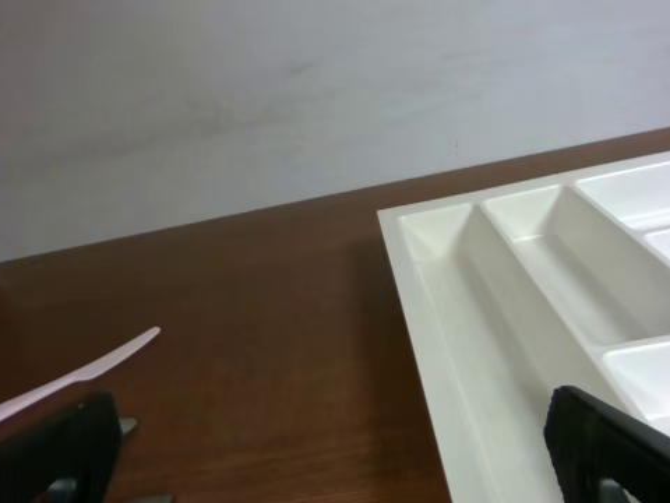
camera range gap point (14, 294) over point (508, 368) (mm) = 267
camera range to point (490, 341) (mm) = 329
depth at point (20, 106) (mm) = 566
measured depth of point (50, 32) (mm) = 528
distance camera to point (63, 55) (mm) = 538
